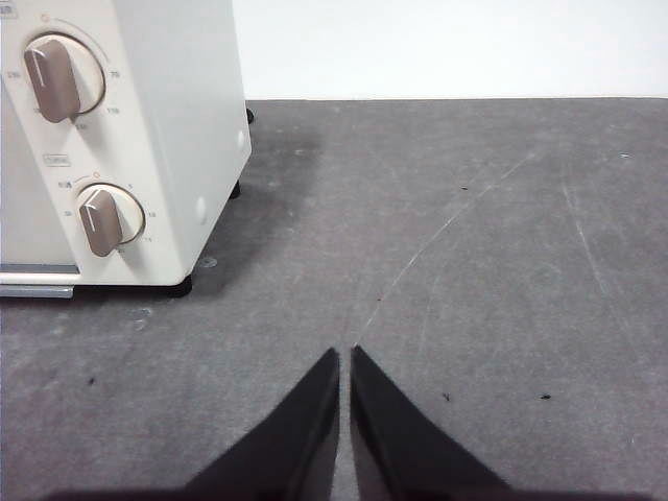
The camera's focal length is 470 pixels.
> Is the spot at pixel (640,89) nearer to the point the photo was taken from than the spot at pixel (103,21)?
nope
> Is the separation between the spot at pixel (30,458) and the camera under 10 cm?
nope
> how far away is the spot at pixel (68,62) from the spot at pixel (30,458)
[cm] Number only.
19
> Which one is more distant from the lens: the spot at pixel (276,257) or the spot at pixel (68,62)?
spot at pixel (276,257)
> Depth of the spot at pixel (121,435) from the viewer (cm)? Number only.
24
